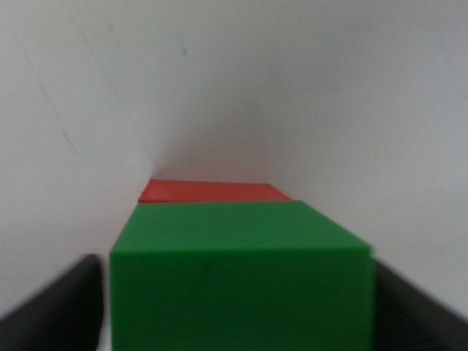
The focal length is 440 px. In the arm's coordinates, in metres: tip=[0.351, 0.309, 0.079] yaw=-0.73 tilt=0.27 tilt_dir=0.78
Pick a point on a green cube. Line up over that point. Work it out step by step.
Green cube: at (243, 276)
Going straight down, the gripper lands at: (225, 292)
Gap right in the image ≈ 0.001 m
Gap up in the image ≈ 0.014 m
Image right, in the arm's axes = (cos(yaw), sin(yaw)) = (cos(-0.73), sin(-0.73)) = (0.745, -0.667)
Image up, in the arm's axes = (-sin(yaw), cos(yaw)) = (0.667, 0.745)
Move = gap right * image right + gap up * image up = 0.001 * (0.745, -0.667) + 0.014 * (0.667, 0.745) = (0.010, 0.010) m
New position = tip + move = (0.351, 0.309) + (0.010, 0.010) = (0.361, 0.319) m
Distance to move = sqrt(0.010^2 + 0.010^2) = 0.014 m
Lined up to begin with (within 0.02 m)? 0.014 < 0.02, so yes
